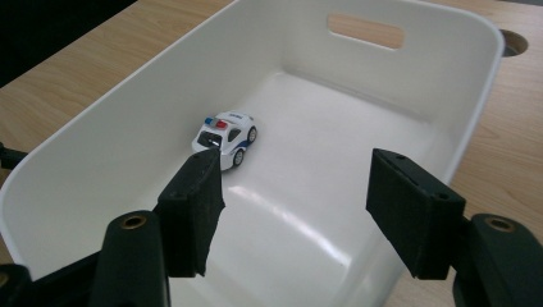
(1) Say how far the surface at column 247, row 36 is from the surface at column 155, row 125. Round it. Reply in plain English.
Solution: Going straight from the surface at column 247, row 36 to the surface at column 155, row 125 covers 12 cm.
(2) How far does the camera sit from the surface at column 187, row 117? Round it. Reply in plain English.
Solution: The depth at the surface at column 187, row 117 is 25 cm.
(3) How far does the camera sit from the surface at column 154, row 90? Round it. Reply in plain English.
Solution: The picture puts the surface at column 154, row 90 at a depth of 21 cm.
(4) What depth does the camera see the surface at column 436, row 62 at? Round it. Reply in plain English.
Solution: The z-distance from the camera to the surface at column 436, row 62 is 21 cm.
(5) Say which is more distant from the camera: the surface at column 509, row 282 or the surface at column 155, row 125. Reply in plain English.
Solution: Looking at the surface at column 509, row 282 and the surface at column 155, row 125, the one further back is the surface at column 155, row 125.
